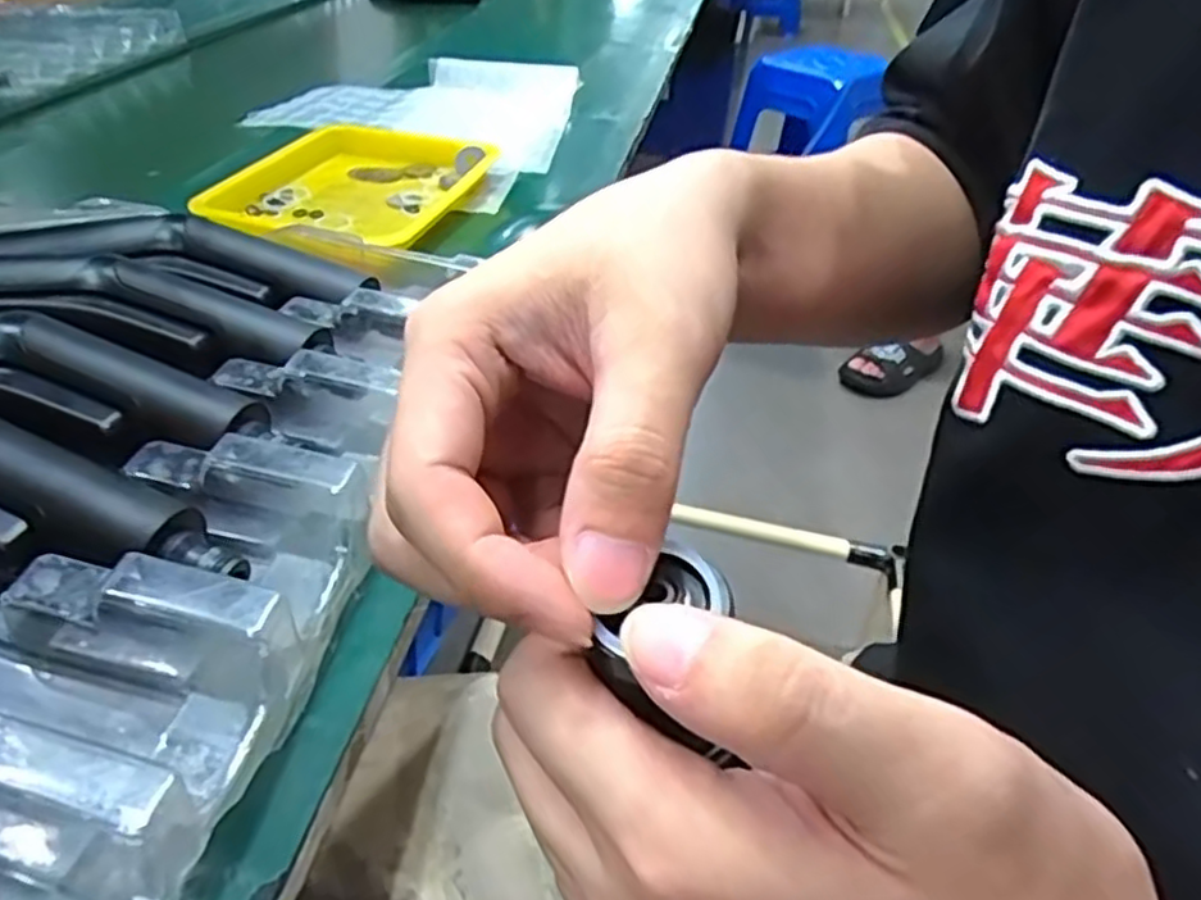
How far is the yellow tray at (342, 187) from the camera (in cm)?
66.2
